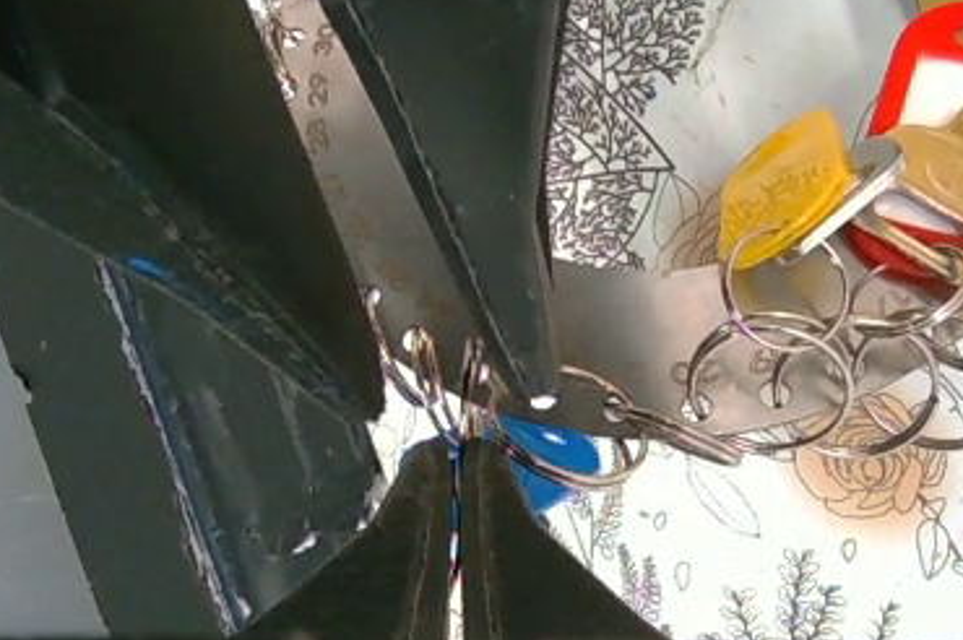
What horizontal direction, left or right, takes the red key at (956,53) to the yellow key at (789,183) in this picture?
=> Left.
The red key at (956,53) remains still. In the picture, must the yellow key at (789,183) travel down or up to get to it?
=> Up.
